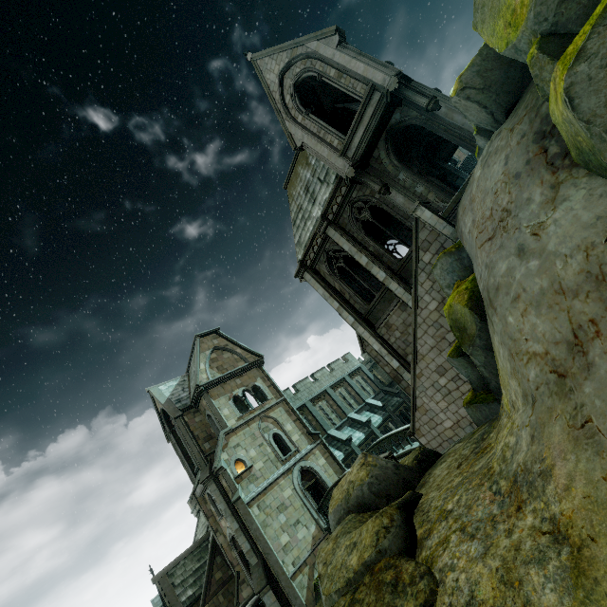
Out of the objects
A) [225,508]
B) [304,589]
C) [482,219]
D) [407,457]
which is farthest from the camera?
[225,508]

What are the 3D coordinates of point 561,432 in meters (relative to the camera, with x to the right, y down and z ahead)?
(3.37, 1.69, 3.97)

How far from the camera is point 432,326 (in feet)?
40.6

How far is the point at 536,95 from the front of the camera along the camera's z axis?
6.38m

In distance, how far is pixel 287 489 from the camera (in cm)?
2077

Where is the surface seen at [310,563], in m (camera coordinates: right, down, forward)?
(0.43, 15.64, 18.23)

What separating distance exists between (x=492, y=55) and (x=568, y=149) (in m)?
4.11

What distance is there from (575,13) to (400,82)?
27.9 feet

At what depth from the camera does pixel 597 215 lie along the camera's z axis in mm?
4426

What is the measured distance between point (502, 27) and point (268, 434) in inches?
955

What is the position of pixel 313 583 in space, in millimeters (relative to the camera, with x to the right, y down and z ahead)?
(568, 15973, 17297)

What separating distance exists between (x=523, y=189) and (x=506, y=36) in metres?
3.23

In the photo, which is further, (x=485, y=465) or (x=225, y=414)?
(x=225, y=414)

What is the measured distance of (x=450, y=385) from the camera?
12.4 m

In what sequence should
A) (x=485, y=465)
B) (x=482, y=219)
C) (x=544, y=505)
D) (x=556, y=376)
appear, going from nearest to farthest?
(x=544, y=505)
(x=556, y=376)
(x=485, y=465)
(x=482, y=219)

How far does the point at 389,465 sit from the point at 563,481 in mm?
5687

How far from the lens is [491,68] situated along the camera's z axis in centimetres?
743

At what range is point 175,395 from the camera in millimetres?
26047

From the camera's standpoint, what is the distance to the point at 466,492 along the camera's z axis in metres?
5.44

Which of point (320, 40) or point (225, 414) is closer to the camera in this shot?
point (320, 40)

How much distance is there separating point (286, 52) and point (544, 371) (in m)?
18.5

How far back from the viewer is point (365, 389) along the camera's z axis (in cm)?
3397

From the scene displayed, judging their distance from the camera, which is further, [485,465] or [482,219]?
[482,219]
